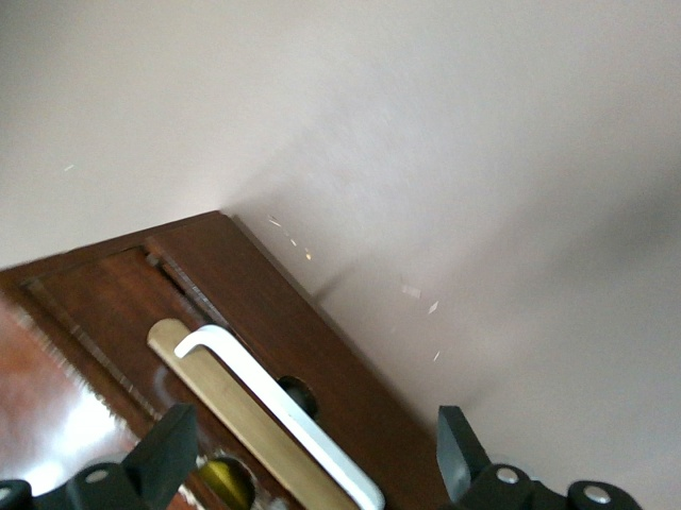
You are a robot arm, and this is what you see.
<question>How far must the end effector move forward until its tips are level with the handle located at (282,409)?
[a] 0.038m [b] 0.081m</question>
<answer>[b] 0.081m</answer>
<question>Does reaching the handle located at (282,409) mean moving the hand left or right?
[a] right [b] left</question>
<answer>[b] left</answer>
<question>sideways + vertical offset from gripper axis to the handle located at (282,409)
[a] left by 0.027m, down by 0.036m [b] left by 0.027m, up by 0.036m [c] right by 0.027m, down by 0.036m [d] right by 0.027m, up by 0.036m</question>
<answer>[a] left by 0.027m, down by 0.036m</answer>
